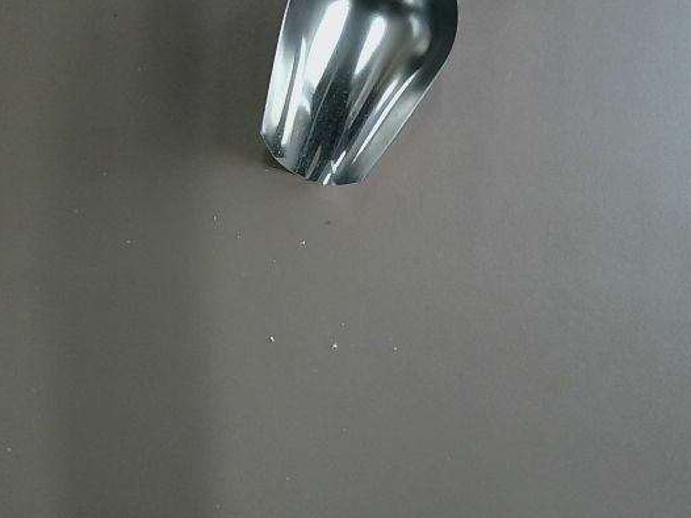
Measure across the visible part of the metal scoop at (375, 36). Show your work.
Real size ≈ 9.8 cm
Opposite edges: (283, 13), (448, 55)
Size in the image = √((448 - 283)² + (55 - 13)²) = 170 px
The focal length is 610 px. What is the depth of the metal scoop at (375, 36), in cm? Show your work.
Depth = focal length · real size / size in the image = 610 · 9.8 / 170 = 35.2 cm
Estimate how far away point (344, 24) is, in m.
0.356
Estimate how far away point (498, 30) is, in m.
0.387
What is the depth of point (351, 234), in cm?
38.1
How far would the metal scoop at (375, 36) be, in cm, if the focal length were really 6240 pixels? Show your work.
Depth = focal length · real size / size in the image = 6240 · 9.8 / 170 = 359.7 cm
